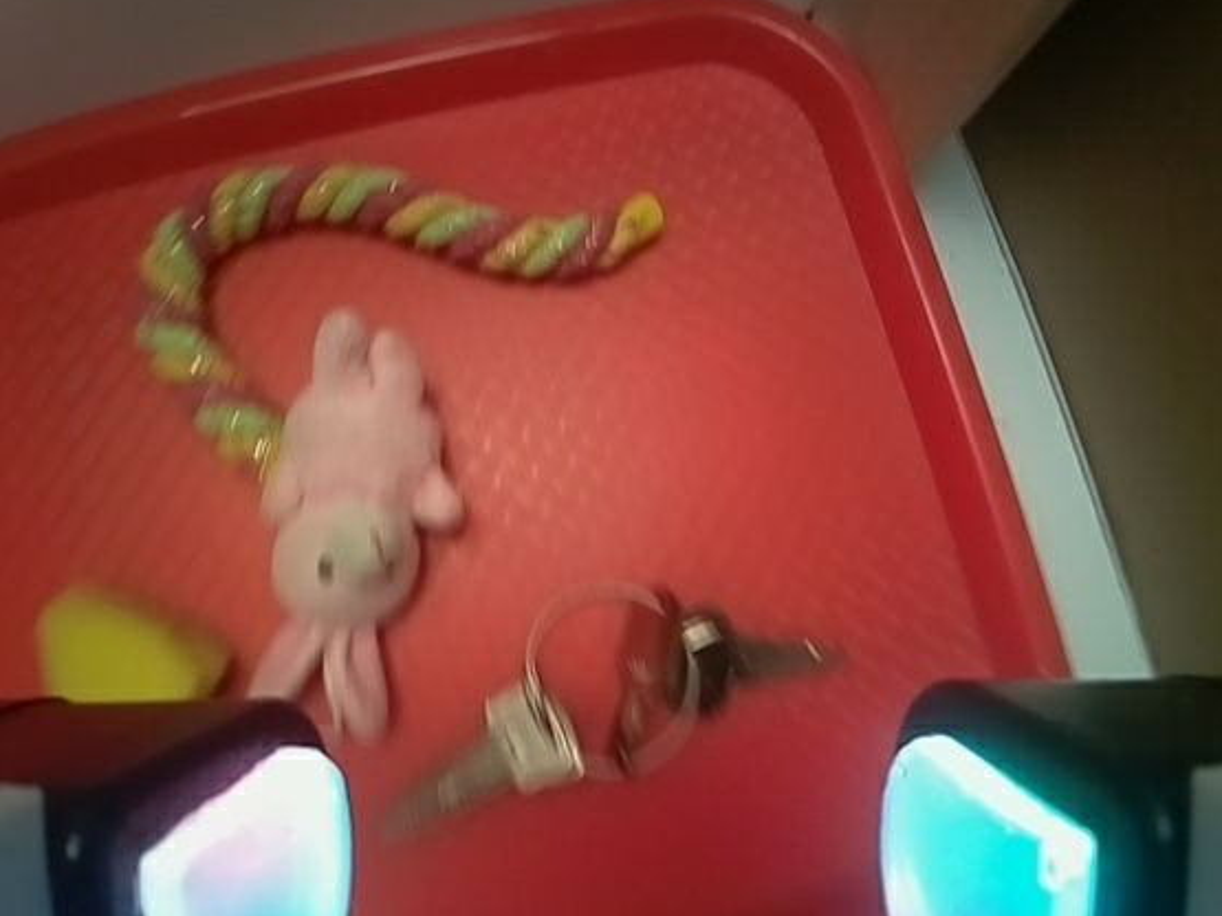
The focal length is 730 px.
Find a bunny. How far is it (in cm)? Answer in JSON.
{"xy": [348, 514], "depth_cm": 23.0}
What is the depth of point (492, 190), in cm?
26.9
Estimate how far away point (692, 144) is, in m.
0.28
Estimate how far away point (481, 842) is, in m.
0.24
